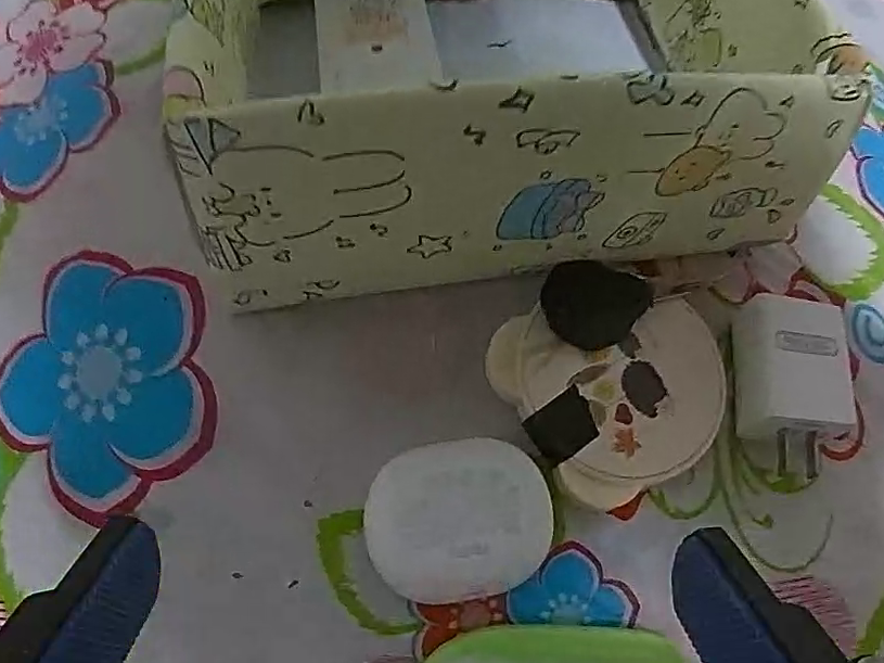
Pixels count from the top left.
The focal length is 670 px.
> Suppose a robot drags the white charger a little to the left. Relative to the image, is that away from the centre or toward the centre?
toward the centre
> To tow the white charger toward the nearer side edge of the picture, do you pull it left?
no
